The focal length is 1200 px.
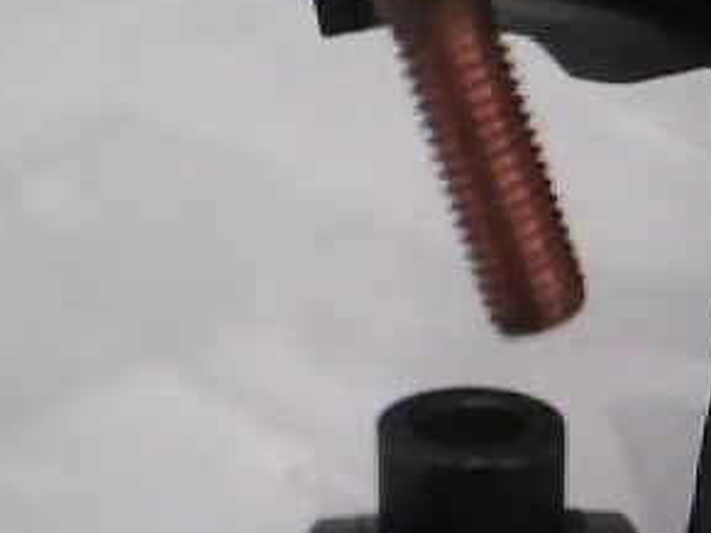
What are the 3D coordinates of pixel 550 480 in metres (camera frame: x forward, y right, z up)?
(0.105, 0.017, -0.019)

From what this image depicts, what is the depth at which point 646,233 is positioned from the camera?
2.042ft

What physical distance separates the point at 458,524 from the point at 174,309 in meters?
0.351

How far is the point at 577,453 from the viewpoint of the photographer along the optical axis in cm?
48.0

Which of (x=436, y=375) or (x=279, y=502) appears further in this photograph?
(x=436, y=375)

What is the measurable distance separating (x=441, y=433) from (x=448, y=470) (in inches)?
0.43

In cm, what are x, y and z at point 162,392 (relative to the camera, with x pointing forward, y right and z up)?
(41.6, -6.5, -4.3)

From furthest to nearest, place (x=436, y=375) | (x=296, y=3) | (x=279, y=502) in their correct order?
(x=296, y=3), (x=436, y=375), (x=279, y=502)

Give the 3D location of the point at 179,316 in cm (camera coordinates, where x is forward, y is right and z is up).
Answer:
(44.3, -6.3, -1.8)

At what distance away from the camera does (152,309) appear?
0.441 metres

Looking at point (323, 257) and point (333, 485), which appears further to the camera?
point (323, 257)

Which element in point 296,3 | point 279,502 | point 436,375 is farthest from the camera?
point 296,3

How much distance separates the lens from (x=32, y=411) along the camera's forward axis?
1.276 feet

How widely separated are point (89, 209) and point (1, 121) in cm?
5.2

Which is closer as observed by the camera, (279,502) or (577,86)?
(279,502)

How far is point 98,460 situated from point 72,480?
0.46 inches

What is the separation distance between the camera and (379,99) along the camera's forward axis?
60.5cm

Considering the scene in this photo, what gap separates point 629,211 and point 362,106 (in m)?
0.155

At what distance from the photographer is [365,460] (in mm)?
430

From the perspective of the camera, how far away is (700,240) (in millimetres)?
642

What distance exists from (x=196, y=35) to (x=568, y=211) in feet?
0.660

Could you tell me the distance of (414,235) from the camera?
53.6cm

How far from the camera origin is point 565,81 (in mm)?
706
